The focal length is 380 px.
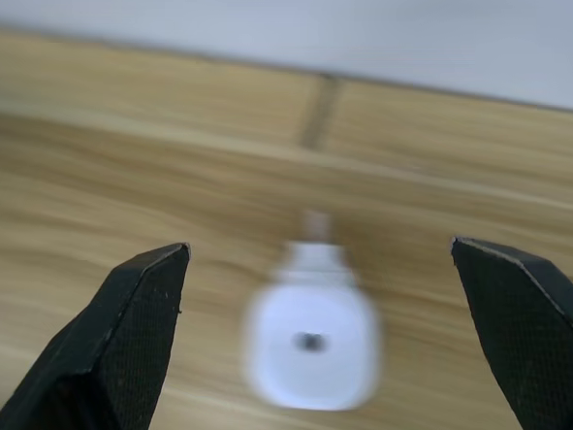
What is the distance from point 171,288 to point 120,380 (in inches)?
1.09

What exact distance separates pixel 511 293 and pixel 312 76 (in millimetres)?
185

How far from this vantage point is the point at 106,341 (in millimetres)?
61

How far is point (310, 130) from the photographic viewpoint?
0.227m

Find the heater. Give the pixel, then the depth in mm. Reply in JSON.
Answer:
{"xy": [313, 344], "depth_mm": 166}

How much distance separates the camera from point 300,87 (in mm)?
230

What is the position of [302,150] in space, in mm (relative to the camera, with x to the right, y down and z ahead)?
(9, -38, 226)

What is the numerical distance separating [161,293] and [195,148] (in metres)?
0.166

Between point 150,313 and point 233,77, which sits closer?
point 150,313

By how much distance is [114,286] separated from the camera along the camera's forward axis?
0.072 metres

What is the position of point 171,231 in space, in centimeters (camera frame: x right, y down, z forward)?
(-6.9, 1.0, 23.0)

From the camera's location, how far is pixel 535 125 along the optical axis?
0.210 metres

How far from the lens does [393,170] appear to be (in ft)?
0.709

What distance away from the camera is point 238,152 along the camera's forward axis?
231 millimetres

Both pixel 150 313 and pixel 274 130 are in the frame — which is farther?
pixel 274 130

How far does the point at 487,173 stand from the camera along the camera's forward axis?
0.210m

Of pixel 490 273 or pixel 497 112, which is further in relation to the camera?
pixel 497 112
